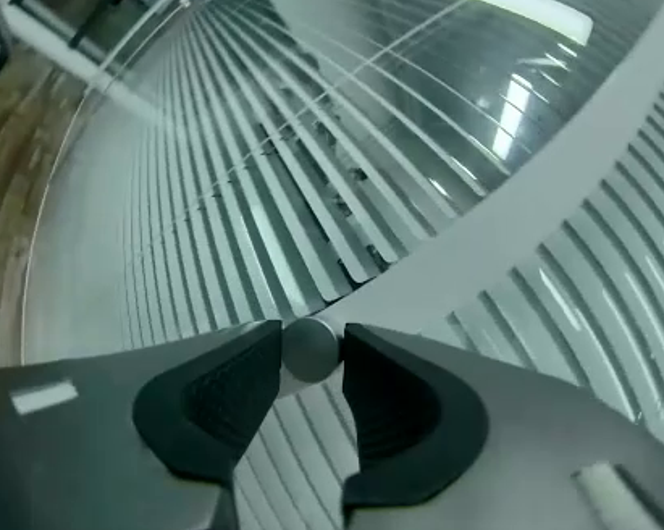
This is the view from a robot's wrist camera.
Could you estimate how far point 310,183 is from the camera? Give it in mm. 181 millimetres
How much farther than the small round knob at 310,353 is point 375,173 from the camera? Give it in mm. 48 millimetres
How far is it from point 312,201 over to the small round knob at 310,353? Give it in mm. 110 millimetres
